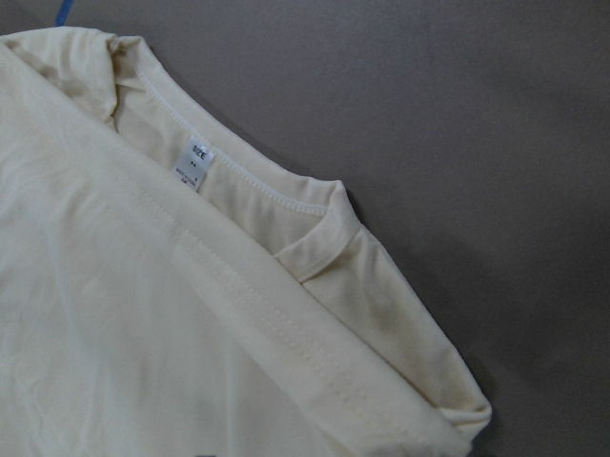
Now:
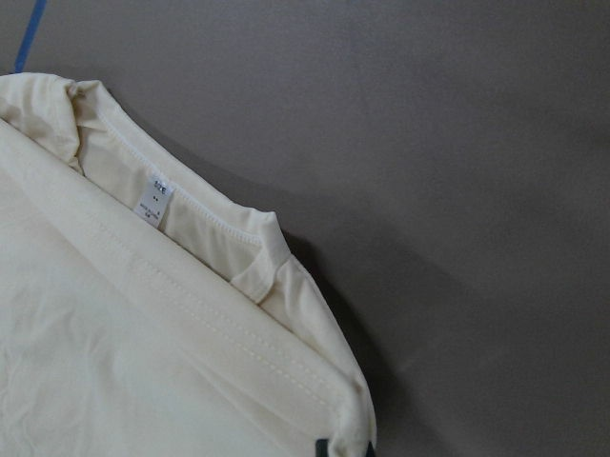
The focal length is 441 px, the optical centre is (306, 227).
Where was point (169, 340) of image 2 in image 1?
[196, 314]
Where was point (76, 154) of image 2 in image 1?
[113, 114]
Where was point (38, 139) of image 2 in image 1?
[74, 97]
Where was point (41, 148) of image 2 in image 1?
[77, 104]
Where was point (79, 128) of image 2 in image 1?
[117, 86]
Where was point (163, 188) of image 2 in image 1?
[203, 154]
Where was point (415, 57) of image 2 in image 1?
[496, 21]
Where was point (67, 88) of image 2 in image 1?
[108, 42]
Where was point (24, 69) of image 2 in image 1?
[64, 24]
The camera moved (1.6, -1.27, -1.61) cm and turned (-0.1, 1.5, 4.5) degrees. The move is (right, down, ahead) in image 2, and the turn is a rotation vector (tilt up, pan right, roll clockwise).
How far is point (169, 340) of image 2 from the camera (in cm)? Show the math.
Same point in image 1: (196, 314)
Lens distortion: small
Corrected for the turn = (196, 314) rotated by (0.1, -1.5, -4.5) degrees = (191, 323)
Shift in x = 191 − 169 = 22 px
Pixels from centre = 191 − 306 = -115 px
Depth = (focal length × move right − pixels from centre × move ahead) / shift = (441 × 1.6 − (-115) × (-1.61)) / 22 = (705.6 − 185.15) / 22 = 520.45 / 22 = 23.7 cm
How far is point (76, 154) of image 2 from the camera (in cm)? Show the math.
Same point in image 1: (113, 114)
Lens distortion: small
Corrected for the turn = (113, 114) rotated by (0.1, -1.5, -4.5) degrees = (91, 128)
Shift in y = 128 − 154 = -26 px
Pixels from centre = 128 − 227 = -99 px
Depth = (focal length × move down − pixels from centre × move ahead) / shift = (441 × (-1.27) − (-99) × (-1.61)) / (-26) = (-560.07 − 159.39) / (-26) = -719.46 / (-26) = 27.7 cm
